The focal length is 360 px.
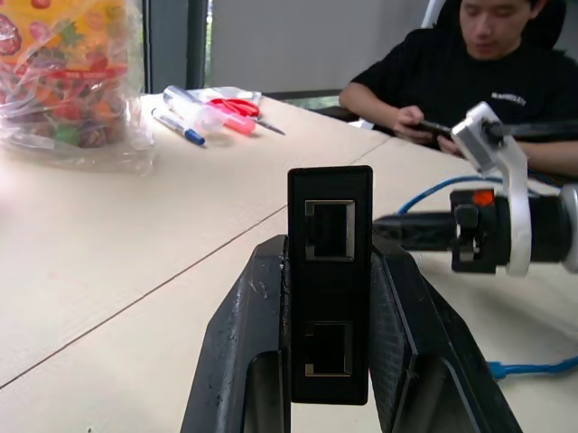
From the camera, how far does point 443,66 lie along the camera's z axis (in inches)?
35.82

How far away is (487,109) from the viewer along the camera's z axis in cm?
25.4

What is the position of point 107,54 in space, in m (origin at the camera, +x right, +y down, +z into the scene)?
(-0.184, -0.167, 0.361)

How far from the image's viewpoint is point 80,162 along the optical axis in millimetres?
392

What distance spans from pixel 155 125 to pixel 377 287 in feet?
1.78

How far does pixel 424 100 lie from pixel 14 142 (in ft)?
2.87

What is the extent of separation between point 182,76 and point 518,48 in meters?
0.80

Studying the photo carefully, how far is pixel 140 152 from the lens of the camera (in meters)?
0.43

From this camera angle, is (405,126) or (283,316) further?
(405,126)

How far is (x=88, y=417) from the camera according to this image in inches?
6.88

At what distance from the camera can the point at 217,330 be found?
65 mm

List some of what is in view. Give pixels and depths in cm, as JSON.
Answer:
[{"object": "person", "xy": [479, 73], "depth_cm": 87.7}, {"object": "small black box", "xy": [330, 271], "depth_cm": 8.2}]

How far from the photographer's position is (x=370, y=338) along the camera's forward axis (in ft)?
0.26

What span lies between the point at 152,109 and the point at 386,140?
0.44 meters

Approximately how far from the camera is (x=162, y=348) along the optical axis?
8.53 inches

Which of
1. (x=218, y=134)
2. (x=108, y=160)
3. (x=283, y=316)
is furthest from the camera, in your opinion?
(x=218, y=134)

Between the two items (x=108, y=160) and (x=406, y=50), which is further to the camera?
(x=406, y=50)

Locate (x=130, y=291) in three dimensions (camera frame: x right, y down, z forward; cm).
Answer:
(-11.2, 5.2, 25.1)
